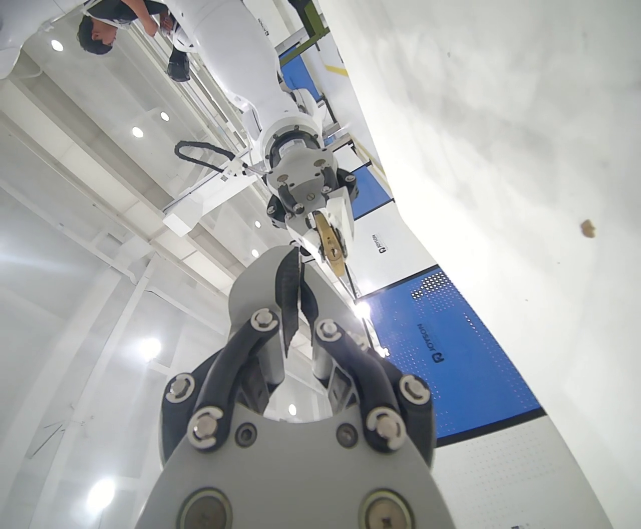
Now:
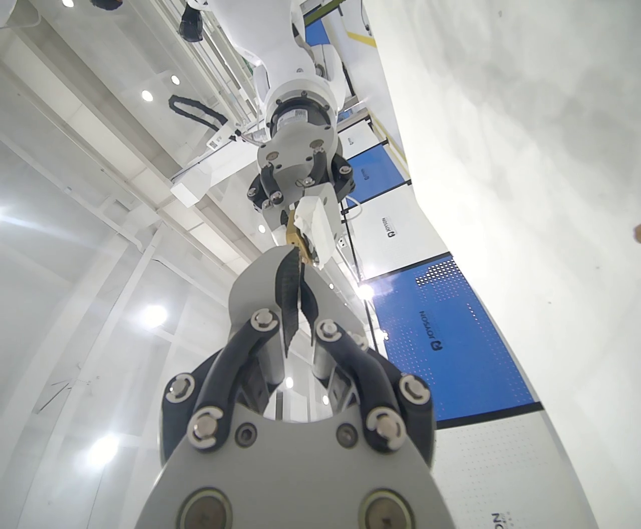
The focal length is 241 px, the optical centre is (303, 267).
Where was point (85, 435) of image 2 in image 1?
[81, 478]
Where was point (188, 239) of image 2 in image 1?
[182, 268]
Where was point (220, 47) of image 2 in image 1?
[206, 85]
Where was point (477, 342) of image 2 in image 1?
[477, 351]
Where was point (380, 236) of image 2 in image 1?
[372, 253]
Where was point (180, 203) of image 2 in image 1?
[173, 233]
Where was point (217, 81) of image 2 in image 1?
[205, 116]
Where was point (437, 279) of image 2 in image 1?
[431, 290]
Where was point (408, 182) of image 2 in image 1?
[393, 200]
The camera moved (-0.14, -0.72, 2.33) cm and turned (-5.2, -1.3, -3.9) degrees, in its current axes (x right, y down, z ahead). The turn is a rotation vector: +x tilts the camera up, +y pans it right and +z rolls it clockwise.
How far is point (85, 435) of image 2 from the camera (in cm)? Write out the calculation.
In image 1: (81, 478)
Lens distortion: too large to triangulate
Depth ≈ 193.3 cm
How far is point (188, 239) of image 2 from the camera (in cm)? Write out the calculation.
In image 1: (182, 268)
Lens distortion: small
Without the rotation = (182, 268) rotated by (5.2, 1.3, 3.9) degrees = (189, 238)
Shift in x = 189 - 188 = 1 px, too small to triangulate
Depth ≈ 362.6 cm
